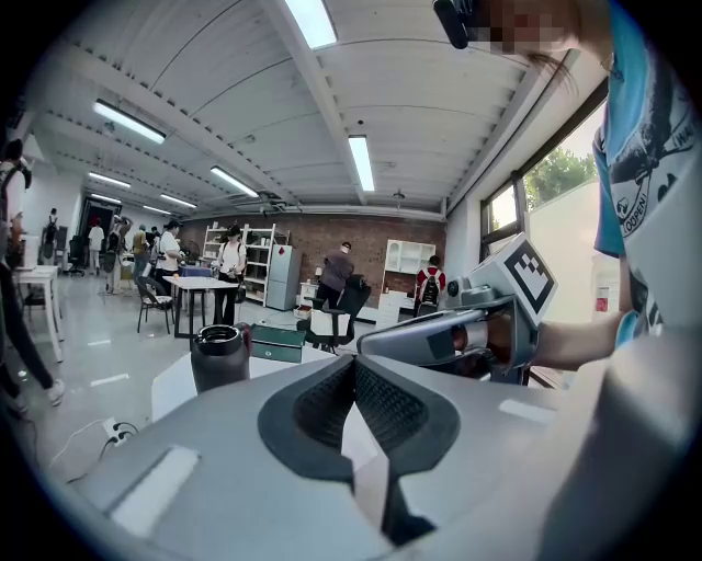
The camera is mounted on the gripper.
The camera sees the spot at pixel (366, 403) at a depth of 0.08m.
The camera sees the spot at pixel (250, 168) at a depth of 2.50m.
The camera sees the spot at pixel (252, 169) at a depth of 2.55m.
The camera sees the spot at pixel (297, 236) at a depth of 4.13m.
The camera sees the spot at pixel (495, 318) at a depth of 0.11m.
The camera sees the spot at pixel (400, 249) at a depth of 3.40m.
